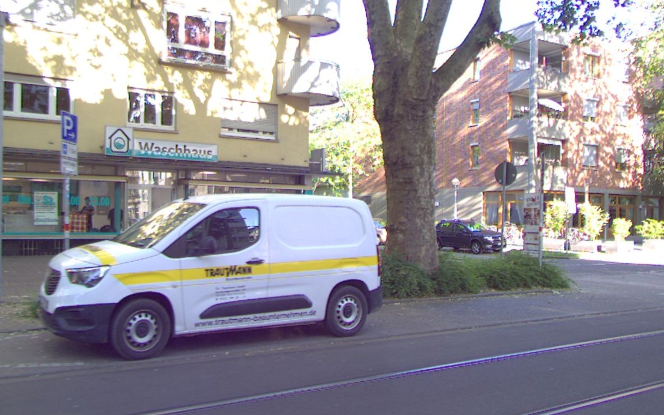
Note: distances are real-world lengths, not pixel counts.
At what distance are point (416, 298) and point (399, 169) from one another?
2341 mm

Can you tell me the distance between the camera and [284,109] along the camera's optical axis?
22.8 meters

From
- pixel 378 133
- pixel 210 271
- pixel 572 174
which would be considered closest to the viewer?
pixel 210 271

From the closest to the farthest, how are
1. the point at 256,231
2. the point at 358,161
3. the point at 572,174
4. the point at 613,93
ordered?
the point at 256,231 < the point at 572,174 < the point at 613,93 < the point at 358,161

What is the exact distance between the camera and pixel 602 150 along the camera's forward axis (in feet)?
147

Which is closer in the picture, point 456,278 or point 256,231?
point 256,231

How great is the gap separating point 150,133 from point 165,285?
1433cm

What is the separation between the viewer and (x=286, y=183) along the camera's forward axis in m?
22.5

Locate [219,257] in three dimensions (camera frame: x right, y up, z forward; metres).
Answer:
(-1.31, -0.56, 6.73)

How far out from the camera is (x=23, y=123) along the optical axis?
676 inches

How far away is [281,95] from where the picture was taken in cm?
2269

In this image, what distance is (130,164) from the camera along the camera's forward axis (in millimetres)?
19630

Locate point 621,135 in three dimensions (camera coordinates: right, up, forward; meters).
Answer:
(20.69, 5.02, 46.11)

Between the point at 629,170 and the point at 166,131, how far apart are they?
3833cm

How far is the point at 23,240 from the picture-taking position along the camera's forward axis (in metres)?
17.1

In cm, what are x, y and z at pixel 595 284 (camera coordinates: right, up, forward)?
(584, -167, 1421)

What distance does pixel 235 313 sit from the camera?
686 centimetres

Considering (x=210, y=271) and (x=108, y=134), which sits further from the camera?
(x=108, y=134)

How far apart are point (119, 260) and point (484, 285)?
28.6 feet

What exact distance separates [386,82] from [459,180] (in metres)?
34.1

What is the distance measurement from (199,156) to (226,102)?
2.64 meters

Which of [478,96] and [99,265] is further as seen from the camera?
[478,96]

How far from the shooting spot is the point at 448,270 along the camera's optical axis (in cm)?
1193
